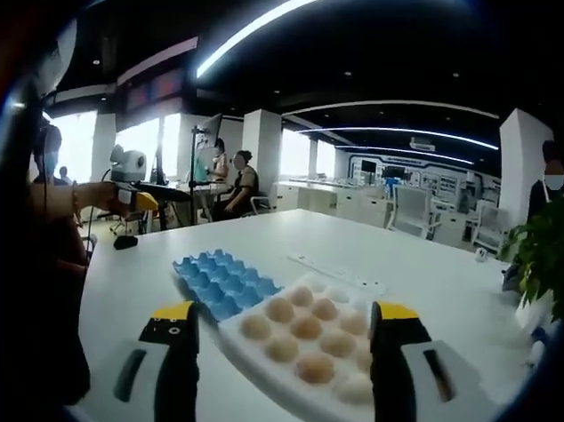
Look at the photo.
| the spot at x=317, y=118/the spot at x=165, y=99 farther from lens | the spot at x=317, y=118 |
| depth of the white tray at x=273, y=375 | 0.15 metres |
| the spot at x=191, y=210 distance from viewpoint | 1.86 metres |
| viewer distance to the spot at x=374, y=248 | 0.61 metres |
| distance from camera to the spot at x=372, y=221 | 2.40 metres |
